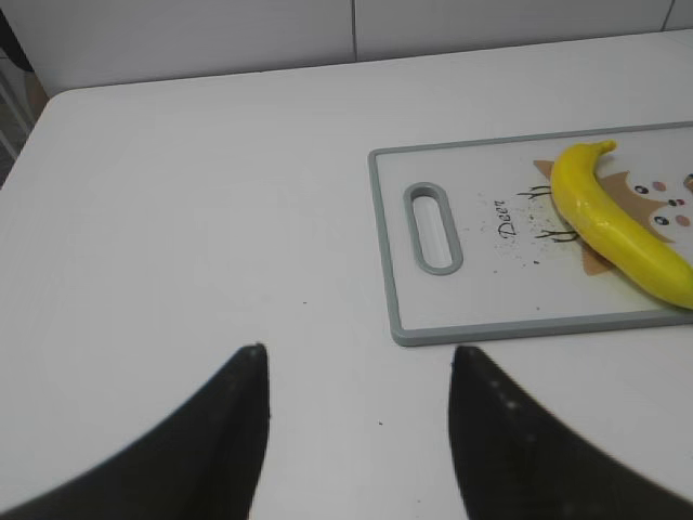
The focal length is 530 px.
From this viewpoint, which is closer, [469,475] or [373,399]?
[469,475]

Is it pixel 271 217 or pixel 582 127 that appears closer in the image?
pixel 271 217

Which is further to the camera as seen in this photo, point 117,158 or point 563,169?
point 117,158

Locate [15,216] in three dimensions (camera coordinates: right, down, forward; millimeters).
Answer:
(-325, -27, 522)

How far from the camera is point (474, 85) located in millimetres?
629

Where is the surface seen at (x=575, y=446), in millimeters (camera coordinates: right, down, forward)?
(33, 30, 79)

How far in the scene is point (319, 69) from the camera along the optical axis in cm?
67.3

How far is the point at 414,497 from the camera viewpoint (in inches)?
12.88

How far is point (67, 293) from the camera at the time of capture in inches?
17.80

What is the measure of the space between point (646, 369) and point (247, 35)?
0.551 meters

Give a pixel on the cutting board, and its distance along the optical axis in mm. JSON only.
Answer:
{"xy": [541, 326], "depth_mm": 397}

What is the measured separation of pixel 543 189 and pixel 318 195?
8.28 inches

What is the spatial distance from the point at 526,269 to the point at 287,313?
0.647ft

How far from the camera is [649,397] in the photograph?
363mm

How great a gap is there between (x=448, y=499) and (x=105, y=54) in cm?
61.9

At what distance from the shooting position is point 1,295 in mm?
456

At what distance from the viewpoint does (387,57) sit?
68.9 centimetres

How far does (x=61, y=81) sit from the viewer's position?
2.200 feet
